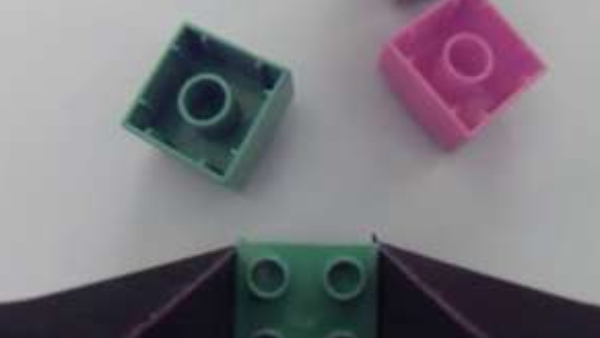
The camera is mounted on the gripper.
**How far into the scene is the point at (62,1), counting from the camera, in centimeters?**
approx. 14.1 cm

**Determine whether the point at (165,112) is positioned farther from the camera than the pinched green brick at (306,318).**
yes

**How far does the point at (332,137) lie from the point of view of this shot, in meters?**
approx. 0.128 m

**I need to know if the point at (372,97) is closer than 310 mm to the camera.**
yes

